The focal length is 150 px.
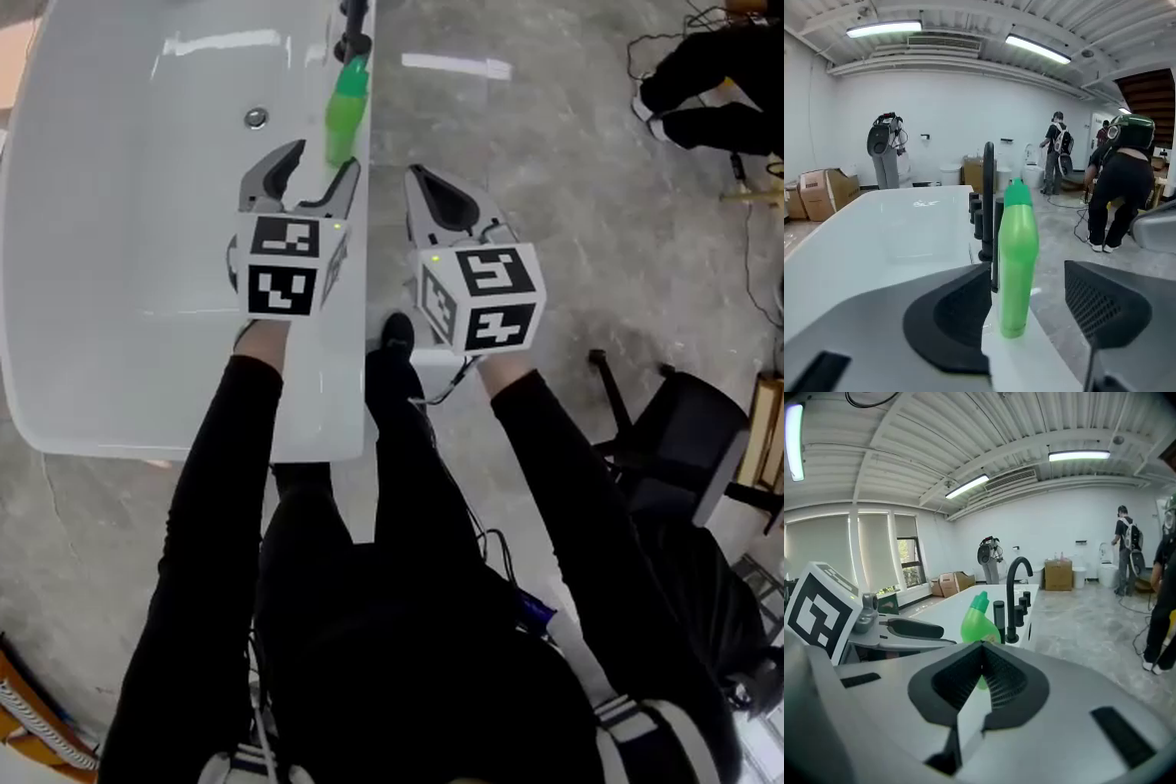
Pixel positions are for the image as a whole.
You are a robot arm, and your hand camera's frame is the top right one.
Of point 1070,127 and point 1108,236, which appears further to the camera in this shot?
point 1070,127

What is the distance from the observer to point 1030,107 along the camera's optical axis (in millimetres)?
3035

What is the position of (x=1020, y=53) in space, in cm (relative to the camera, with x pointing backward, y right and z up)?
(-213.4, 58.0, 277.6)

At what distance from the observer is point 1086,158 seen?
11.776 feet

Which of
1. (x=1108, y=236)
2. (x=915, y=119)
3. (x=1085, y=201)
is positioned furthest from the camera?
(x=915, y=119)

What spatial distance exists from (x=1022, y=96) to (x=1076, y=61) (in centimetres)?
140.0

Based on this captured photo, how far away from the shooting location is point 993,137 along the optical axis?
3183 mm

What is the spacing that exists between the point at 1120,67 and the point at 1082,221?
290.3cm

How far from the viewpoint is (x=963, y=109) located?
9.662 feet

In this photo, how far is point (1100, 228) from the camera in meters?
0.97

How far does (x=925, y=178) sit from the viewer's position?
3289 mm

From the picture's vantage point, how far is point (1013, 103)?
2.98 m

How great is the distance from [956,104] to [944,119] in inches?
15.43

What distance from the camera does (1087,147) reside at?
11.427 feet

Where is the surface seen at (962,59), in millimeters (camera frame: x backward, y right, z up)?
(-2202, -484, 2439)

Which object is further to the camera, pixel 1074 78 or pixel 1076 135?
pixel 1076 135

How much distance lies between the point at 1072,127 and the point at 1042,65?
1.83 metres

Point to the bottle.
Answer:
(1015, 262)
